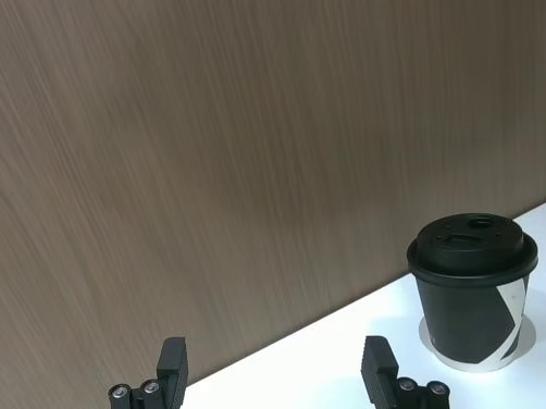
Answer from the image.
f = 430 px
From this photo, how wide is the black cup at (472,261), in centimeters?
The black cup at (472,261): about 8 centimeters.
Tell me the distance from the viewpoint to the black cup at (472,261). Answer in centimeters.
Maybe 29 centimeters.
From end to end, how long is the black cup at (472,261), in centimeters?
12 centimeters.
